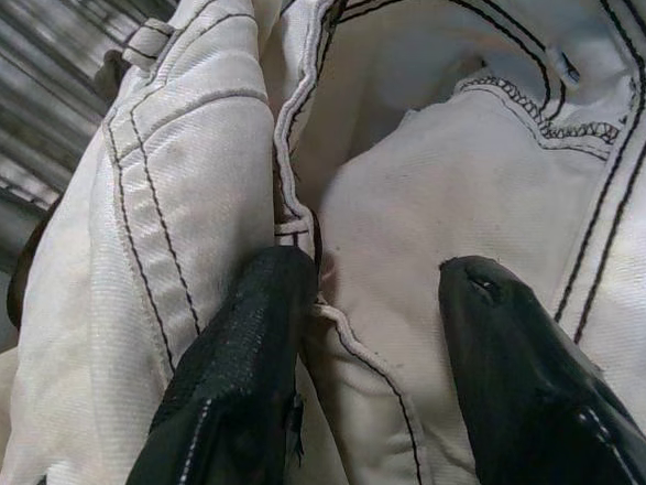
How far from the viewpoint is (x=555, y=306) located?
0.318ft

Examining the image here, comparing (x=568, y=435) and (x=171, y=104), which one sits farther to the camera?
(x=171, y=104)

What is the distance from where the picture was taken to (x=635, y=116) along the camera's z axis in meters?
0.11

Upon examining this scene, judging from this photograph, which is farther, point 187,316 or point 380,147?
point 380,147

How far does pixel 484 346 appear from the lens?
76 millimetres

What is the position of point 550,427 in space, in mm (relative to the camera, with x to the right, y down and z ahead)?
(32, 26, 61)

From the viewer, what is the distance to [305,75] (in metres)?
0.12

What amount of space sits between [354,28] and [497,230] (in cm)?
7.7

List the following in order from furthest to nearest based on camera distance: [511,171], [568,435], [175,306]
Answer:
[511,171] → [175,306] → [568,435]

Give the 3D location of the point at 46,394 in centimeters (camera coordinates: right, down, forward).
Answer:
(-6.1, 3.3, 10.0)

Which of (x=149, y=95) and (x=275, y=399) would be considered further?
(x=149, y=95)

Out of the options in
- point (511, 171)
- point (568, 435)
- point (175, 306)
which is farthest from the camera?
point (511, 171)

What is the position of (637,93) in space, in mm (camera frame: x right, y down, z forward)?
(82, -39, 113)

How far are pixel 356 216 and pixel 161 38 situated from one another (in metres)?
0.07

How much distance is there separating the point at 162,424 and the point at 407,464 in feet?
0.18

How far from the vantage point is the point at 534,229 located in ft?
0.35

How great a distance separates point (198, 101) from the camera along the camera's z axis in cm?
9.9

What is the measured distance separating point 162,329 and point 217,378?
0.95 inches

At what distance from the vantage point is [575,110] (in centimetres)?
12.4

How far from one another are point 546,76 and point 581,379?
0.335ft

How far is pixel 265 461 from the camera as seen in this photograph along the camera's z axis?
65mm

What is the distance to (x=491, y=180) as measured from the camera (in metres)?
0.12

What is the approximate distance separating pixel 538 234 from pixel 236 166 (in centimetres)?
7.3
